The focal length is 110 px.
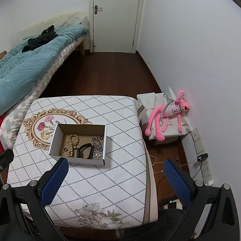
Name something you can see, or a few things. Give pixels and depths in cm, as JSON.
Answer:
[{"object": "pink plush toy", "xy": [168, 114], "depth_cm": 82.6}]

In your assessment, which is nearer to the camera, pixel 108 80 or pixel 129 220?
pixel 129 220

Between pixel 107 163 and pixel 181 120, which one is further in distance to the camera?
pixel 181 120

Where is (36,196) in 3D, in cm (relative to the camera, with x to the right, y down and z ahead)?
(-5.4, 4.9, 4.7)

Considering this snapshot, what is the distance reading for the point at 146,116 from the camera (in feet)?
2.72

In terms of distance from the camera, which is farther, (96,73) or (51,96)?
(96,73)

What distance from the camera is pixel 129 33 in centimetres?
172.3

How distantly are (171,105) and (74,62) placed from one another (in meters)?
1.72

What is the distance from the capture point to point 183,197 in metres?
0.06

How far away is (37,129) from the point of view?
1.352ft

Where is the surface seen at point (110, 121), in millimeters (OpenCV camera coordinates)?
(-41, 3, 476)

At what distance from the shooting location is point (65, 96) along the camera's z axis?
542 millimetres

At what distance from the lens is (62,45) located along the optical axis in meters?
0.92

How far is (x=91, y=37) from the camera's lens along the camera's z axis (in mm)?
1722

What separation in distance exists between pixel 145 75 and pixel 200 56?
1075mm

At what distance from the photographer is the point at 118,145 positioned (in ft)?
1.35

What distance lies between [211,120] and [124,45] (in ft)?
6.95

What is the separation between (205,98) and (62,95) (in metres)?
1.36
